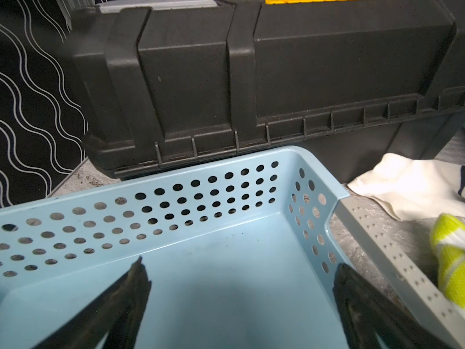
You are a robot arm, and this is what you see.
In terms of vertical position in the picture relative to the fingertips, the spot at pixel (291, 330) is further down.
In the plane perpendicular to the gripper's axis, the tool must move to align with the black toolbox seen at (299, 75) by 4.1cm right and 7.8cm up.
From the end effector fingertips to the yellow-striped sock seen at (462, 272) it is 17.7cm.
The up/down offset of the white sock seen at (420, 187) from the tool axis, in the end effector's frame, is 4.2cm down.
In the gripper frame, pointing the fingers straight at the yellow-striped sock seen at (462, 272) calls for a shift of 16.7cm right and 4.7cm down.
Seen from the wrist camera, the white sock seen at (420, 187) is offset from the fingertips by 21.8cm right.
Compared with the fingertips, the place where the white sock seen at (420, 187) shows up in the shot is higher.
